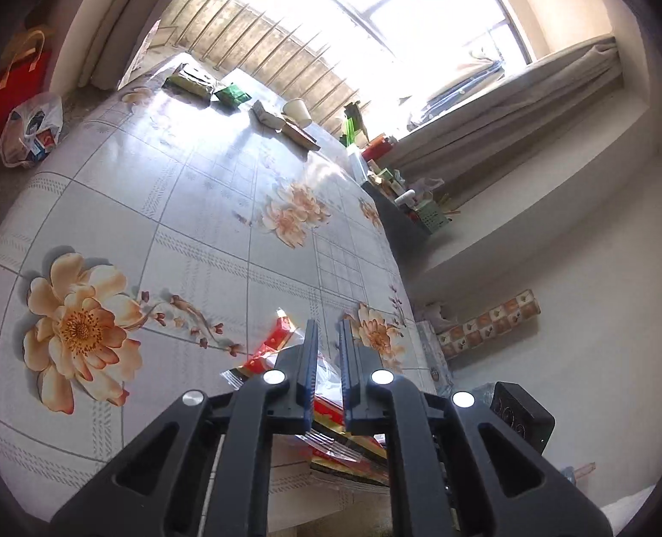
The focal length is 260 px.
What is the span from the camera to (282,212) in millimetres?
355

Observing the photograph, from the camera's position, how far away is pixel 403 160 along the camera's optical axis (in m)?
1.344

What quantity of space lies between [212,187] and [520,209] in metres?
1.478

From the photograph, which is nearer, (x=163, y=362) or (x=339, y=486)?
(x=163, y=362)

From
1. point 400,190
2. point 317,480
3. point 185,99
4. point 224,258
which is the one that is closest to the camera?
point 317,480

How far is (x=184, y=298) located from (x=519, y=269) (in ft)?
6.637

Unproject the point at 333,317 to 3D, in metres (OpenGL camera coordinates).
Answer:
(0.003, -0.060, -0.318)

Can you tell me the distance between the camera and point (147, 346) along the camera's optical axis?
143 millimetres

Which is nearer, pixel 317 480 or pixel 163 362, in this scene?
pixel 163 362

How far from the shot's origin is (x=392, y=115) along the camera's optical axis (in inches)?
69.01

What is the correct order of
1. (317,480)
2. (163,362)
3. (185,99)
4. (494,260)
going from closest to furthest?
(163,362) → (317,480) → (185,99) → (494,260)

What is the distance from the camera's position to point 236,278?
23.9cm

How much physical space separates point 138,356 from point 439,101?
199.6 centimetres

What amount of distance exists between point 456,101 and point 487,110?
440 mm

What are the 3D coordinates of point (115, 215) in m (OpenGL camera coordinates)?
(-0.180, 0.043, -0.162)

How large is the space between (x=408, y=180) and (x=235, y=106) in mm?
1203

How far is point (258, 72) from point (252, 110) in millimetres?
1732

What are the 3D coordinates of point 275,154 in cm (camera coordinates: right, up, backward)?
(-9.8, 20.3, -43.1)

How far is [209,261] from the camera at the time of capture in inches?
8.85

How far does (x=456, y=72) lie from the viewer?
1389mm

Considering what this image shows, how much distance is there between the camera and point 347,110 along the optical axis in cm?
156.5

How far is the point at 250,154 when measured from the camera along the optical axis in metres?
0.370

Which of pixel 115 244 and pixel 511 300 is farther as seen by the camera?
pixel 511 300
